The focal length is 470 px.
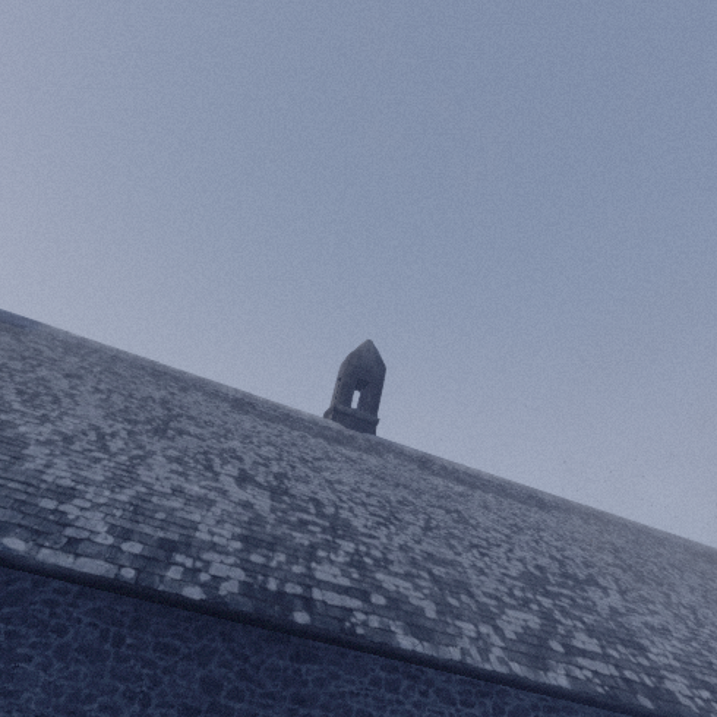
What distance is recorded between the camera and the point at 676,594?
1594 centimetres

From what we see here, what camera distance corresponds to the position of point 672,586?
1645cm

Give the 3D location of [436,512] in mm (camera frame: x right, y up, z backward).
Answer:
(2398, -4815, -14799)

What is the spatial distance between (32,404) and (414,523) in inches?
411

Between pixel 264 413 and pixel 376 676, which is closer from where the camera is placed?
pixel 376 676

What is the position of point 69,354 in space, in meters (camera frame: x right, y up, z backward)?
(-8.95, 0.08, -14.21)

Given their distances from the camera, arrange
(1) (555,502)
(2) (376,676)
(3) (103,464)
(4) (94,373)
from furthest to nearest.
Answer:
(1) (555,502) > (4) (94,373) > (3) (103,464) > (2) (376,676)

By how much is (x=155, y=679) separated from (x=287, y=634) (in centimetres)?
222

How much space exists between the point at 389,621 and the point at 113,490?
6.26 metres

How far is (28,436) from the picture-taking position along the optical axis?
33.1 feet

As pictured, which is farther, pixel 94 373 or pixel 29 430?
pixel 94 373

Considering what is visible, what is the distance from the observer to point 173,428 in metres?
12.8

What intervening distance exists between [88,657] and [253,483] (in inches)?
198

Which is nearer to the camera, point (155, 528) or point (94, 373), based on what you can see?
point (155, 528)

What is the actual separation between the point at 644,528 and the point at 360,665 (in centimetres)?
1679

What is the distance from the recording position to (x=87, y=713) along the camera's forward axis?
7284 mm

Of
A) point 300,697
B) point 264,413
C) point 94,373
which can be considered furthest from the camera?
point 264,413

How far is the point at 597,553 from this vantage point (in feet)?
54.3

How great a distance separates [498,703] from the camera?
31.3 feet

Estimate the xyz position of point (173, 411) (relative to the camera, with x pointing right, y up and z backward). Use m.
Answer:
(-5.47, -1.60, -13.67)

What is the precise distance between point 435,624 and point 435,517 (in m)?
4.52

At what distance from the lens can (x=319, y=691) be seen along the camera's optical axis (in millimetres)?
8512

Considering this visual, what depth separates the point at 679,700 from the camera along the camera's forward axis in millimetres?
11132
